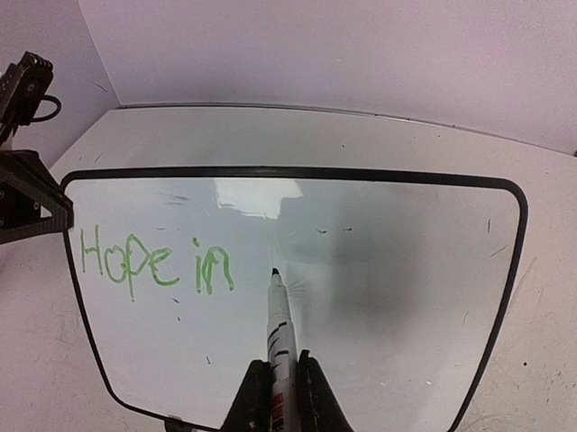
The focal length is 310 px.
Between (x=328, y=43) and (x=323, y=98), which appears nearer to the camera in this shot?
(x=328, y=43)

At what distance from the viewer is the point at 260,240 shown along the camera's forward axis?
0.162m

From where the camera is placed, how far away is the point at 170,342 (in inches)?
7.42

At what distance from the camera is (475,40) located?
0.375m

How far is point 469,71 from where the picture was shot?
0.420 m

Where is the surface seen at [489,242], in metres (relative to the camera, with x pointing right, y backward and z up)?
(0.114, -0.144, -0.014)

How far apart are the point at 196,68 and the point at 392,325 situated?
650mm

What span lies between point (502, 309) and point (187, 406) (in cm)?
23.3

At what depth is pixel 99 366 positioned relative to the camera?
211 mm

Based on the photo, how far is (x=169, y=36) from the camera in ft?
1.865

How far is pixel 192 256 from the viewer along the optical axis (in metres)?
0.169

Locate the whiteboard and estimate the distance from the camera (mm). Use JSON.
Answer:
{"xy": [388, 297], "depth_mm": 160}

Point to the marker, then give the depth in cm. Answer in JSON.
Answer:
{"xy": [278, 324], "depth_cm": 10.8}

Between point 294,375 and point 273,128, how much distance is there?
0.495 meters

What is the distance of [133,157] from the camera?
545mm

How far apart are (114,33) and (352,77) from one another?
22.85 inches

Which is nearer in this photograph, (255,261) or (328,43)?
(255,261)

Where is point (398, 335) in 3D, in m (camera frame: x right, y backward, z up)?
(0.069, -0.165, -0.069)

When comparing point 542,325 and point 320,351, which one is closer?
point 320,351
